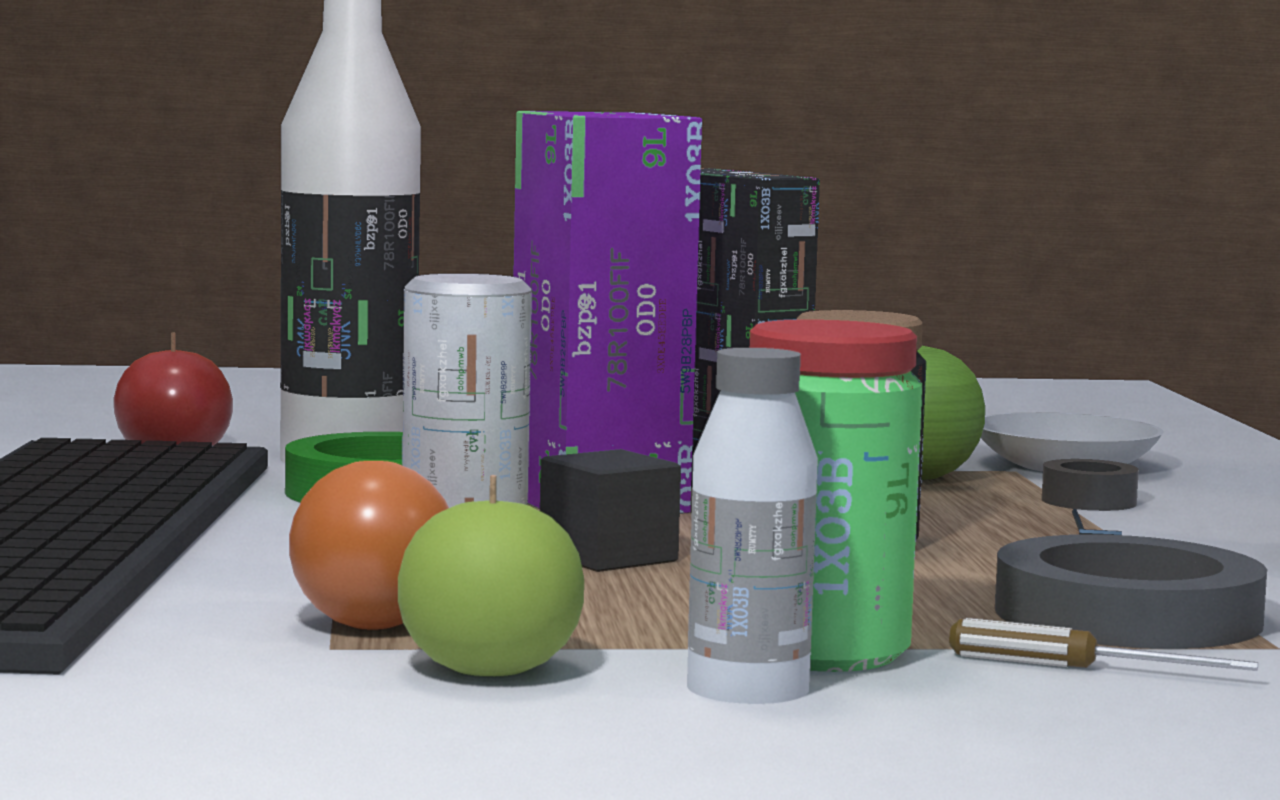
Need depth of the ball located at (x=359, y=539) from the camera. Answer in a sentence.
Seen from the camera, the ball located at (x=359, y=539) lies at a depth of 36.3in.
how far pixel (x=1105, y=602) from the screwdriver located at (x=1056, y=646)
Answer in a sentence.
Measured in 3D, the distance from pixel (x=1105, y=602) to the screwdriver located at (x=1056, y=646) is 2.0in.
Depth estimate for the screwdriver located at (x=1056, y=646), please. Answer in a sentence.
Along the camera's viewing axis, the screwdriver located at (x=1056, y=646) is 36.1in out.
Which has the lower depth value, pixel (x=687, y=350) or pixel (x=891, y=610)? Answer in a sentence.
Comparing pixel (x=687, y=350) with pixel (x=891, y=610), the nearer to the camera is pixel (x=891, y=610).
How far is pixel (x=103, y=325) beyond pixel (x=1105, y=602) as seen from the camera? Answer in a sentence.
Behind pixel (x=1105, y=602), at a greater camera distance, sits pixel (x=103, y=325), by 127.0in.
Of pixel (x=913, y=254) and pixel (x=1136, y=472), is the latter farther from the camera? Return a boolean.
False
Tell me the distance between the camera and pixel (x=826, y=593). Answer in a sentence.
The photo places pixel (x=826, y=593) at a depth of 35.3in.
